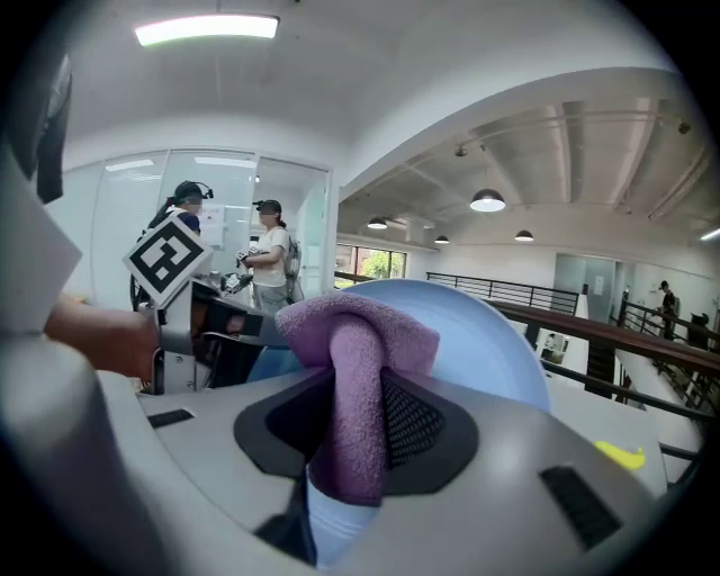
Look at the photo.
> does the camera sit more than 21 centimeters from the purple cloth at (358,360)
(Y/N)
N
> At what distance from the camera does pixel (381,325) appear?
approx. 10.3 centimeters
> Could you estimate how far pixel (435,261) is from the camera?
approx. 701.9 centimeters
